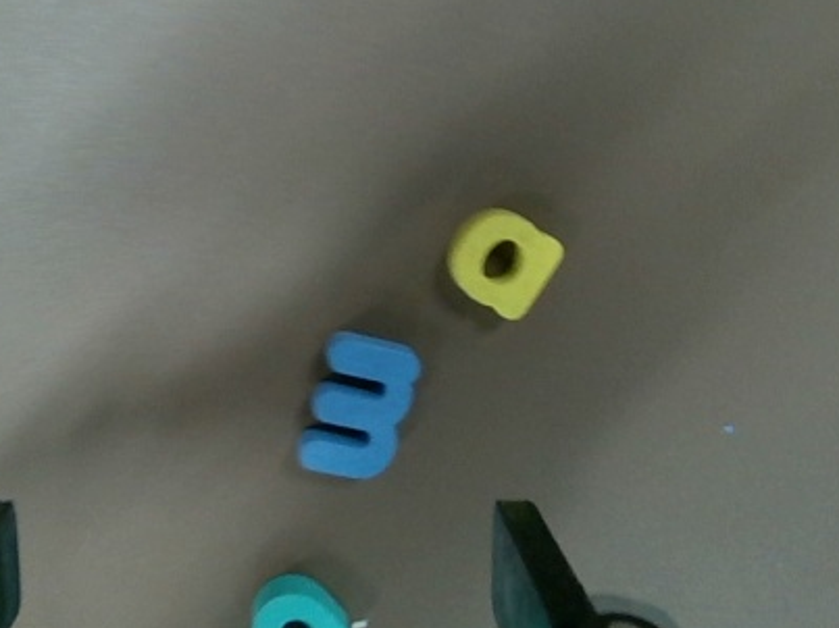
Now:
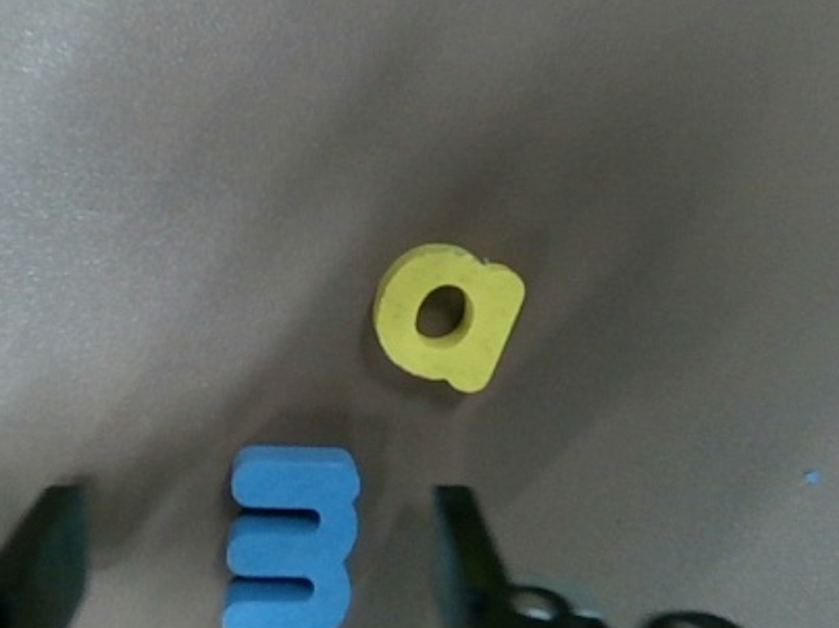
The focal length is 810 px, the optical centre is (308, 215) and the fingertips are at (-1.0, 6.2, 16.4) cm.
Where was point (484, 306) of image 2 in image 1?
[532, 260]
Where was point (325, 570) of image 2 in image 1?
[381, 429]
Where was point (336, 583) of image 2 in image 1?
[387, 439]
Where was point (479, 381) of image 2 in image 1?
[518, 313]
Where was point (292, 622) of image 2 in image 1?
[351, 462]
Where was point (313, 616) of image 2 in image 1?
[367, 459]
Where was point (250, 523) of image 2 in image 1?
[333, 386]
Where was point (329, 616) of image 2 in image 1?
[379, 461]
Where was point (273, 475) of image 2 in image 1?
[357, 353]
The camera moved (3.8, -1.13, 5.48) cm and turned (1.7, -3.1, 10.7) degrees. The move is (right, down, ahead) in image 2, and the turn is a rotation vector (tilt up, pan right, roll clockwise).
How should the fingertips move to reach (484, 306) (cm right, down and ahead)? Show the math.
Same point in image 1: (532, 260)
Lens distortion: small
Without the rotation = (532, 260) rotated by (-1.7, 3.1, -10.7) degrees = (587, 238)
Parallax in x = 587 − 484 = 103 px
Pixels from centre = 587 − 308 = 279 px
Depth = (focal length × move right − pixels from centre × move ahead) / parallax = (810 × 3.8 − 279 × 5.48) / 103 = (3078 − 1528.92) / 103 = 1549.08 / 103 = 15.0 cm
Right of the camera = (x − centre x) × depth / focal length = (484 − 308) × 15.0 / 810 = 3.3 cm
Down from the camera = (y − centre y) × depth / focal length = (306 − 215) × 15.0 / 810 = 1.7 cm
Offset = (right, down, depth) − fingertips = (3.3, 1.7, 15.0) − (-1.0, 6.2, 16.4) = (4.3, -4.5, -1.4) cm
Between the fingers? no
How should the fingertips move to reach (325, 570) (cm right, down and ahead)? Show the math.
Same point in image 1: (381, 429)
Lens distortion: small
Without the rotation = (381, 429) rotated by (-1.7, 3.1, -10.7) degrees = (467, 435)
Parallax in x = 467 − 325 = 142 px
Pixels from centre = 467 − 308 = 159 px
Depth = (focal length × move right − pixels from centre × move ahead) / parallax = (810 × 3.8 − 159 × 5.48) / 142 = (3078 − 871.32) / 142 = 2206.68 / 142 = 15.5 cm
Right of the camera = (x − centre x) × depth / focal length = (325 − 308) × 15.5 / 810 = 0.3 cm
Down from the camera = (y − centre y) × depth / focal length = (570 − 215) × 15.5 / 810 = 6.8 cm
Offset = (right, down, depth) − fingertips = (0.3, 6.8, 15.5) − (-1.0, 6.2, 16.4) = (1.3, 0.6, -0.9) cm
Between the fingers? yes
